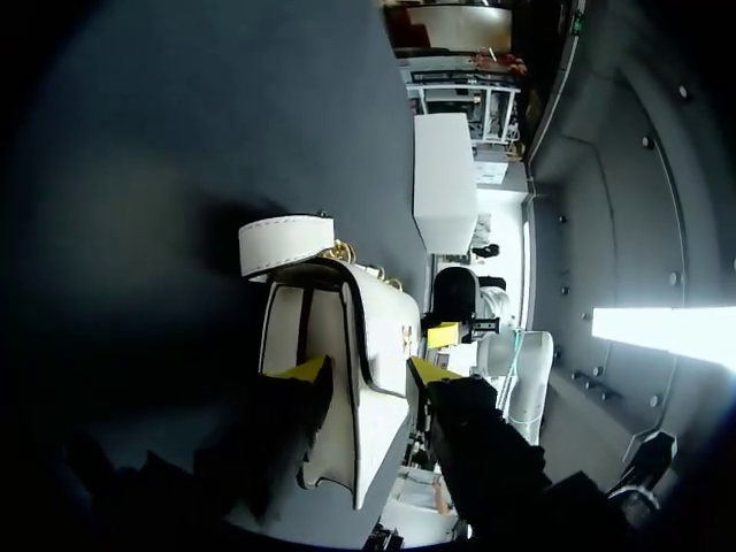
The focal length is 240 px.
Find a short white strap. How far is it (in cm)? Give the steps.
Position in the image: (277, 242)
Endpoints: (282, 217), (290, 264)
Size in pixels = √((290 − 282)² + (264 − 217)²) = 48 px
Real size ≈ 1.8 cm
Depth = focal length × real size / size in pixels = 240 × 1.8 / 48 = 9.0 cm
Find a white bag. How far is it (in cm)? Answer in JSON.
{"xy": [334, 307], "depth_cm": 11.1}
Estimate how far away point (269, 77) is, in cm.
9.5
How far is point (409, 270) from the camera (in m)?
0.533
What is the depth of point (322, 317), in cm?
11.1
